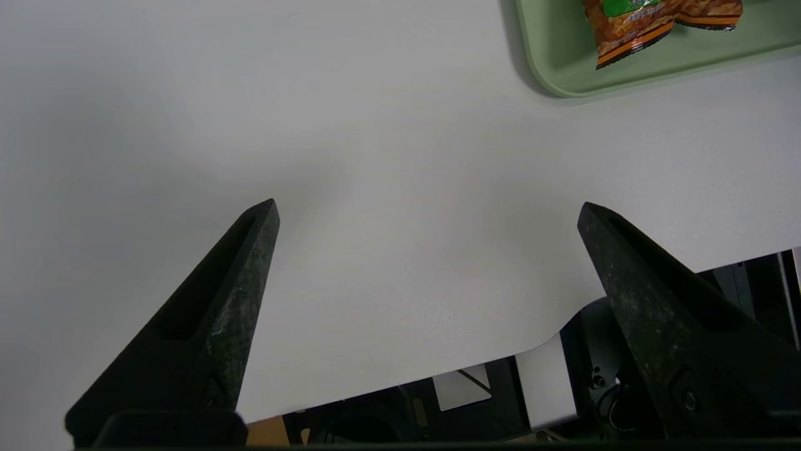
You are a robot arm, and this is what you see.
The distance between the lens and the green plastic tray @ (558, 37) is 272 mm.
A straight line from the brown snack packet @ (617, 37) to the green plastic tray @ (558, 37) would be 47 mm long.
